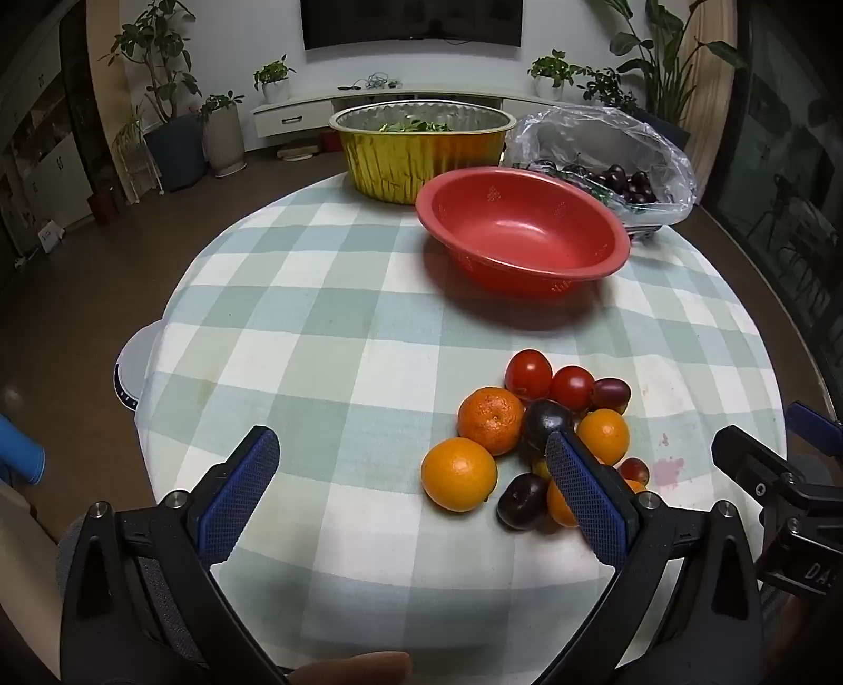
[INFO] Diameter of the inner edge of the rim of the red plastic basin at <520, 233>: 7.0 inches
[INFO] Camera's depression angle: 52 degrees
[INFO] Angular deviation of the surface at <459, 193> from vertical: 21 degrees
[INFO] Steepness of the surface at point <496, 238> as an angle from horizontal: 3 degrees
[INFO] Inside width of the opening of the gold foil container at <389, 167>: 8.8 inches
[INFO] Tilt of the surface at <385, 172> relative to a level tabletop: 81 degrees
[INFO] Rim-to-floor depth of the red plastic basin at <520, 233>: 2.2 inches
